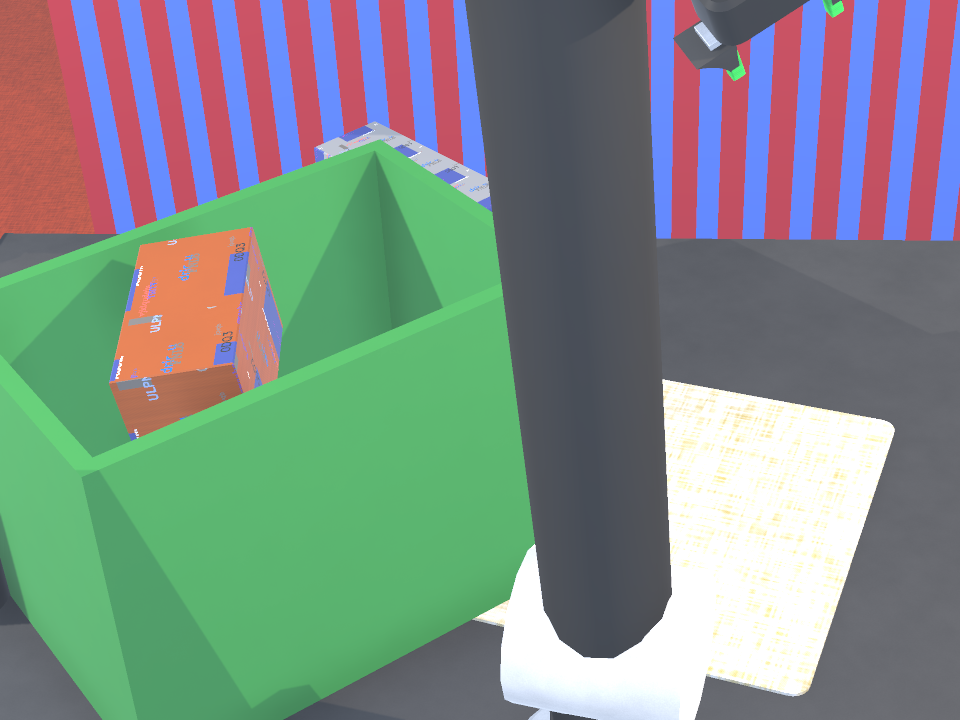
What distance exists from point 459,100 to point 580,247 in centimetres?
99.6

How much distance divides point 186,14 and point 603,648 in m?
0.958

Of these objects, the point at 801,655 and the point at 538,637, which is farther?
the point at 801,655

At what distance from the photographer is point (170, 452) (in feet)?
2.807

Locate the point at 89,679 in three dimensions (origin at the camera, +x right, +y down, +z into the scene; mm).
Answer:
(-223, 183, 988)

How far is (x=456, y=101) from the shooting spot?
161.9 centimetres

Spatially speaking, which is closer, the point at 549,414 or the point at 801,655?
the point at 549,414

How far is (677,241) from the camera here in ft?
4.627

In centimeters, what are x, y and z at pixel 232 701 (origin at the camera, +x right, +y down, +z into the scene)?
(-13.8, 19.0, 96.1)

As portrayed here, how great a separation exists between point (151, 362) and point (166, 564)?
4.17 inches

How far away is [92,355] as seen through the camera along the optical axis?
1034 millimetres

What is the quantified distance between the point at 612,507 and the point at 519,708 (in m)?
0.282

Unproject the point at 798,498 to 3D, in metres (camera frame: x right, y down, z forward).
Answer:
(0.209, 0.091, 1.132)

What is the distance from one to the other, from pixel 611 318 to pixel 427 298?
443 mm

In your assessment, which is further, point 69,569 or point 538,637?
point 69,569

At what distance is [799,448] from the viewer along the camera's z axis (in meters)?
1.175

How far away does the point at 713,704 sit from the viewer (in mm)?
989

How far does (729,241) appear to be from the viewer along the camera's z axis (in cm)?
140.6

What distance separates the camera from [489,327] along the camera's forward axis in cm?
94.9

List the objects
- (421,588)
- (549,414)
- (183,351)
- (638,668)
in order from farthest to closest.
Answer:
(421,588) → (183,351) → (638,668) → (549,414)

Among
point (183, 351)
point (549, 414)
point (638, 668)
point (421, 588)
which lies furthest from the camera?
point (421, 588)

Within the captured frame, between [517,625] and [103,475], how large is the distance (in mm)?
213

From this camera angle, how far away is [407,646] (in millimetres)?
1029
